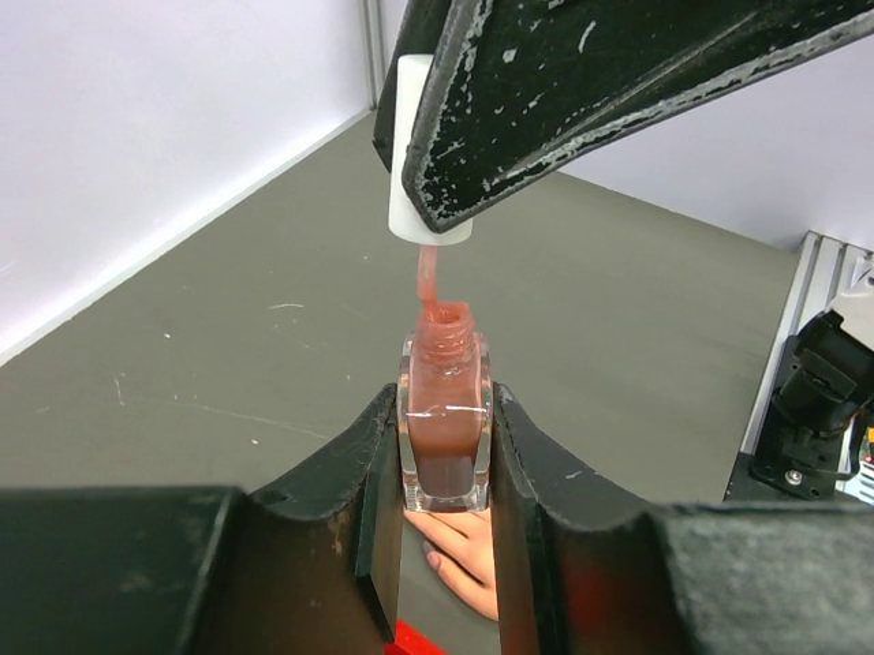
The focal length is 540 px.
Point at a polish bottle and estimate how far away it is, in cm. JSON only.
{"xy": [444, 388], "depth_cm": 11.3}
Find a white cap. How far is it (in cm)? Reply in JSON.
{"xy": [407, 225], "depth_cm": 9.8}
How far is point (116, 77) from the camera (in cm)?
59.2
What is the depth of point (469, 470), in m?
0.116
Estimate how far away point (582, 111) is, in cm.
8.6
